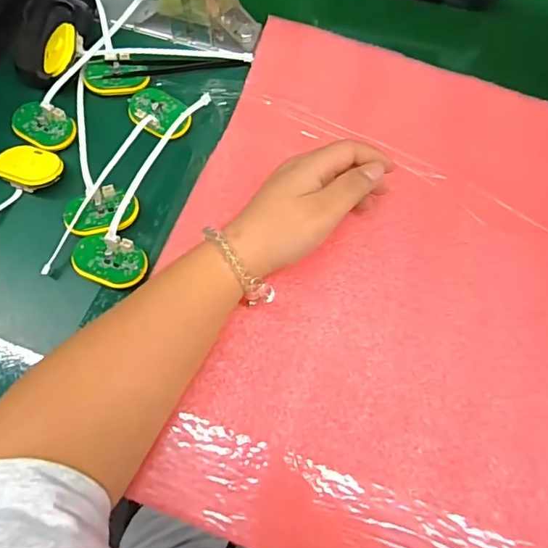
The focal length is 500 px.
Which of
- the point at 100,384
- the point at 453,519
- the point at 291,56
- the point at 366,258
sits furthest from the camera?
the point at 291,56

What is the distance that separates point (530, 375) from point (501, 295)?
0.181ft

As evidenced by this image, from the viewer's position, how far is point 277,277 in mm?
370

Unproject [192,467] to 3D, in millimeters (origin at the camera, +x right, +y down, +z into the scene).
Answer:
(-52, 118, 333)

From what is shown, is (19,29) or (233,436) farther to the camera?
(19,29)

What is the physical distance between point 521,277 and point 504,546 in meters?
0.170

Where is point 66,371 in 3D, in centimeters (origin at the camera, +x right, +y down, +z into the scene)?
(-12.0, 5.4, 29.6)

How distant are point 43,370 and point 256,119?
0.244m

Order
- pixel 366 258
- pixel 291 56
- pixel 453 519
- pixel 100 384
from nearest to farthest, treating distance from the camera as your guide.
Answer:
pixel 100 384 < pixel 453 519 < pixel 366 258 < pixel 291 56

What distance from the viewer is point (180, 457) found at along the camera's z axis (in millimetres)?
334

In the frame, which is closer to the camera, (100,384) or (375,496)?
(100,384)

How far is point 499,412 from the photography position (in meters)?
0.351

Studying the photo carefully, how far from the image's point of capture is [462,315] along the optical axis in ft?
1.213

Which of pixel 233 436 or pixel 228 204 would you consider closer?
pixel 233 436

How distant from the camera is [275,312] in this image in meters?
0.361

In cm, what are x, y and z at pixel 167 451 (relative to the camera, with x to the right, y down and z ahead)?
(-6.8, 10.9, 33.4)

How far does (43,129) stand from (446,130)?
12.98 inches

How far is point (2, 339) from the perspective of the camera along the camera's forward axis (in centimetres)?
36.2

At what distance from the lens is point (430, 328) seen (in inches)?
14.37

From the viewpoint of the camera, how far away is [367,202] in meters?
0.368

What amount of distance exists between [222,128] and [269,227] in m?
0.146

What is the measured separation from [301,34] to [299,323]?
0.862 feet

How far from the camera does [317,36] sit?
1.437 feet
